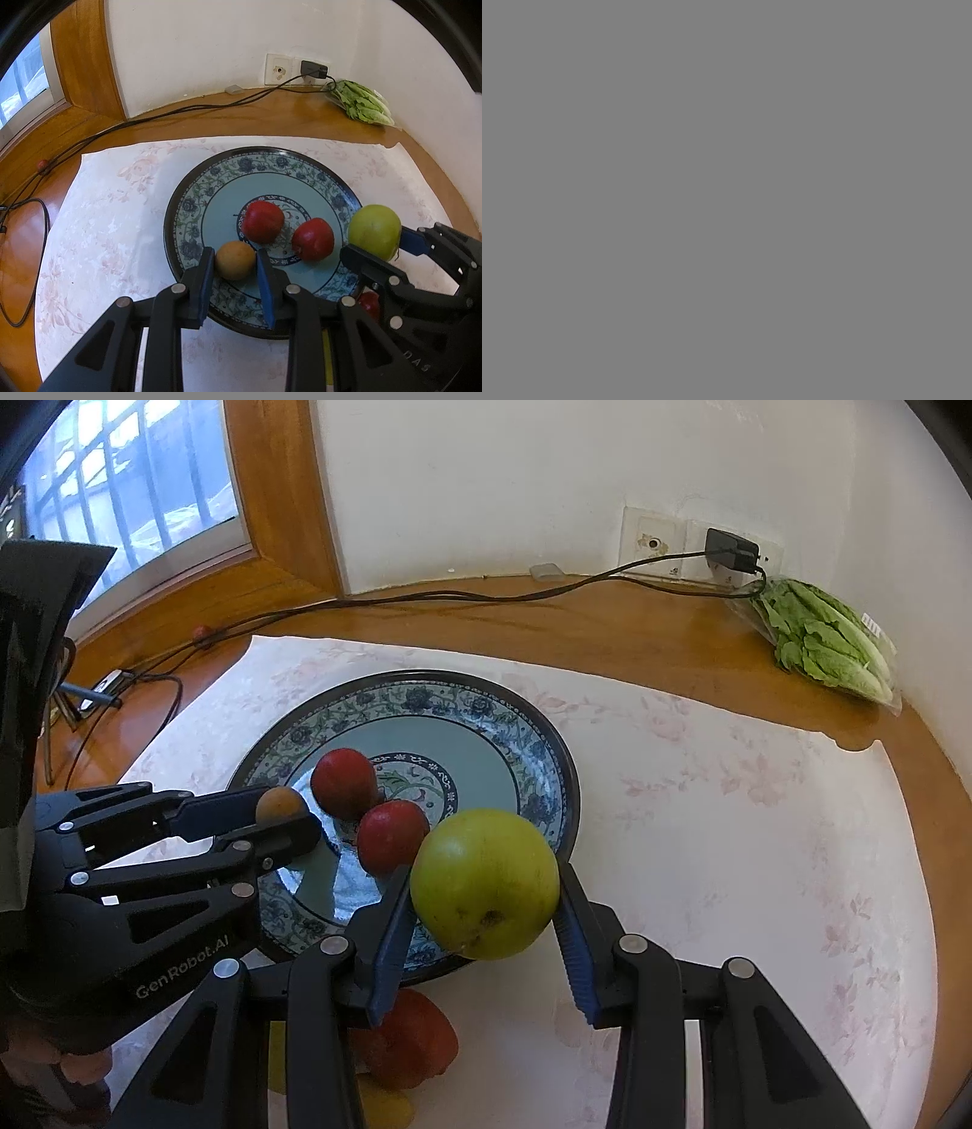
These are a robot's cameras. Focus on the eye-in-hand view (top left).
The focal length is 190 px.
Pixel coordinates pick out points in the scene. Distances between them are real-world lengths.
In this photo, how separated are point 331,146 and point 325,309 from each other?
0.239 meters

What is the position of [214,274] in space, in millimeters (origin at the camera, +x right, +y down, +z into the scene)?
(-14, 47, 123)

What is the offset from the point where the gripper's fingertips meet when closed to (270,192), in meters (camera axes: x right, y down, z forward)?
(0.034, -0.048, 0.041)

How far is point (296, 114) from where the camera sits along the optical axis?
30.8cm

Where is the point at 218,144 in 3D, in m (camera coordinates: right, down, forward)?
(-0.021, -0.079, 0.228)

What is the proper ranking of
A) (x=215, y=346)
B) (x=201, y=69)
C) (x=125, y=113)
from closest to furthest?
(x=215, y=346), (x=125, y=113), (x=201, y=69)

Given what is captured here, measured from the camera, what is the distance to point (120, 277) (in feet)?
0.391

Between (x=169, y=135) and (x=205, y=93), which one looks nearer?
(x=169, y=135)

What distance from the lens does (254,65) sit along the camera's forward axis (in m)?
0.337

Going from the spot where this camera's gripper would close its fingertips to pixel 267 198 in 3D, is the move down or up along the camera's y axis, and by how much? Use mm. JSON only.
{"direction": "up", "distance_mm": 41}

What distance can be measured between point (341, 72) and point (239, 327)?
2.503 ft

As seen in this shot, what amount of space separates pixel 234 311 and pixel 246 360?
0.039 m

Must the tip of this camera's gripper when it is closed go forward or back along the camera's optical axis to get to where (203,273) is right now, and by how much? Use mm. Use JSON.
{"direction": "back", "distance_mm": 39}

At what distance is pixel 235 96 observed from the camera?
34.4 cm

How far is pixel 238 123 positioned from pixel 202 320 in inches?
10.92

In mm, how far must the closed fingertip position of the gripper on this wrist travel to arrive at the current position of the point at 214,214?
40

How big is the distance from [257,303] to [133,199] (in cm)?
14.7

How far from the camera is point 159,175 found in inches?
7.36

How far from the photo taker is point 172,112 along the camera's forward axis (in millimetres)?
287

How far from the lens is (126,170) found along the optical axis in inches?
7.51

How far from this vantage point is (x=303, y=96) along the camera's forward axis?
1.237ft

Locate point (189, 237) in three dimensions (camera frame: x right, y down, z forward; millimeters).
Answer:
(-34, 24, 136)

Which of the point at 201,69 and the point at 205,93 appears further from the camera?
the point at 205,93

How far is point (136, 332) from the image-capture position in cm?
6.0

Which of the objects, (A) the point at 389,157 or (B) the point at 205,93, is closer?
(A) the point at 389,157

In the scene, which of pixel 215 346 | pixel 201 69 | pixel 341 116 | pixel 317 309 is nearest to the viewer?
pixel 317 309

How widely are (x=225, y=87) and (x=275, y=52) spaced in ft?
0.543
